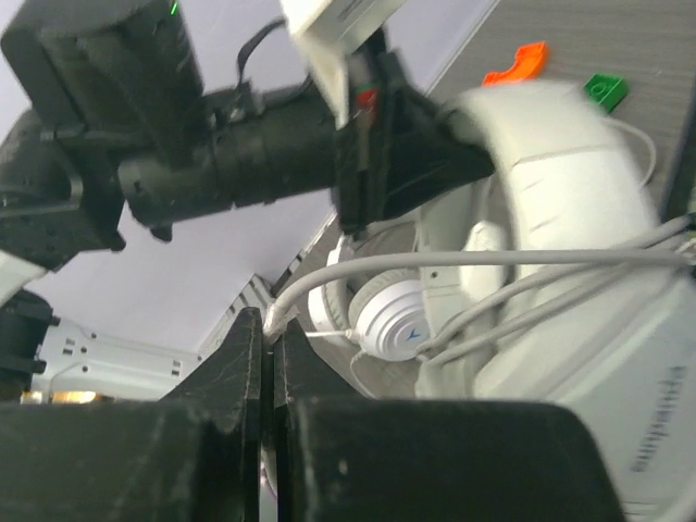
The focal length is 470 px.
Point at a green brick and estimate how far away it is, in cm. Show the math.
Location: (606, 87)
Edge pixels: (593, 75), (620, 100)
Size in pixels = √((620 - 593)² + (100 - 75)²) = 37 px
Physical size ≈ 3.9 cm
Depth = focal length · physical size / size in pixels = 470 · 3.9 / 37 = 49.5 cm
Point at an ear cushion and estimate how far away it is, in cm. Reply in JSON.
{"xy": [370, 288], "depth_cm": 48.3}
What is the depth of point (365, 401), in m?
0.034
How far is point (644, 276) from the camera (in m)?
0.156
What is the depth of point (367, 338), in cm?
48.2
